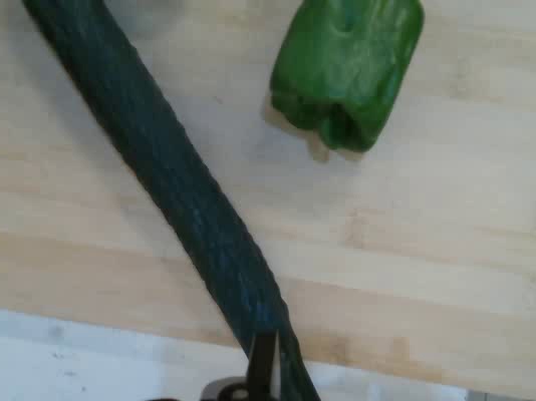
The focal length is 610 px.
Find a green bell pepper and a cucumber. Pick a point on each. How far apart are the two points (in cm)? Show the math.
Green bell pepper: pixel (349, 65), depth: about 31.1 cm
Cucumber: pixel (178, 191), depth: about 33.9 cm
Gap across the image: about 11.2 cm
Depth gap = 33.9 - 31.1 = 2.8 cm
Distance = sqrt(gap across the image^2 + depth gap^2) = sqrt(11.2^2 + 2.8^2) = 11.5 cm
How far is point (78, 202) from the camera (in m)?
0.370
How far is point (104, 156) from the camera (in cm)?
37.1
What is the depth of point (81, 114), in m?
0.372
